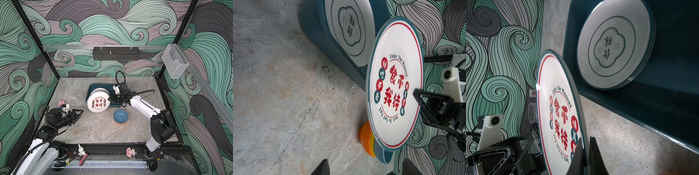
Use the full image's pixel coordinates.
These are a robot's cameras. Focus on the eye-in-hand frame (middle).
How far away is the white plate located at (395, 84) from the hand's fingertips in millimetres?
=> Right now, the white plate located at (395, 84) is 148 millimeters from the gripper tips.
